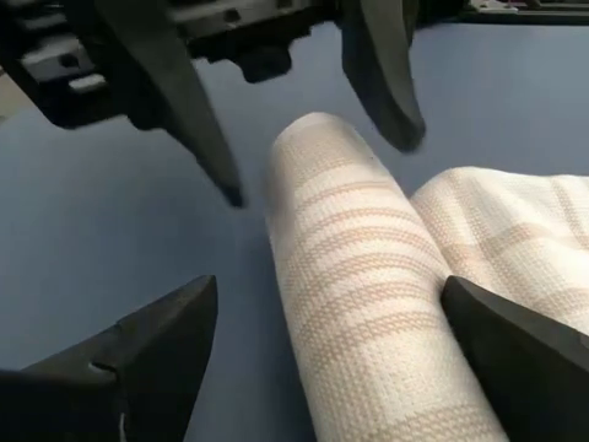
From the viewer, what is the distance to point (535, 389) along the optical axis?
0.071 metres

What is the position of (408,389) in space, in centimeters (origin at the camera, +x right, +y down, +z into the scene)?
(2.3, 3.4, 8.0)

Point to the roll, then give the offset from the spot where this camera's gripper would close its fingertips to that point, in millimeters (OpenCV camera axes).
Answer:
[356, 283], offset (4, -4, -11)

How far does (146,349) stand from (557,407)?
69mm

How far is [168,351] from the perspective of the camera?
0.242 ft

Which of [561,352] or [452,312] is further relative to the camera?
[452,312]

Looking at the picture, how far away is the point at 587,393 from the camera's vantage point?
6.0 centimetres

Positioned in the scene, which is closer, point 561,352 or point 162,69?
point 561,352

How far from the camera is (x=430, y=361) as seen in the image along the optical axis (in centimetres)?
8.2

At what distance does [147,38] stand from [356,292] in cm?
7.9

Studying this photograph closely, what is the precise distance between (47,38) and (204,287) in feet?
0.405

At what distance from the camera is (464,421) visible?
76 mm

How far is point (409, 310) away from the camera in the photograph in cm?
9.2

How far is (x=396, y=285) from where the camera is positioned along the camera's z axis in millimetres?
96

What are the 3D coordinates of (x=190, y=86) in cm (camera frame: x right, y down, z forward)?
(-2.6, -3.3, 9.8)

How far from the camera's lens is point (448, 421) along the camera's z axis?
75 mm

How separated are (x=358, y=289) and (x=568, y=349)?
0.043m
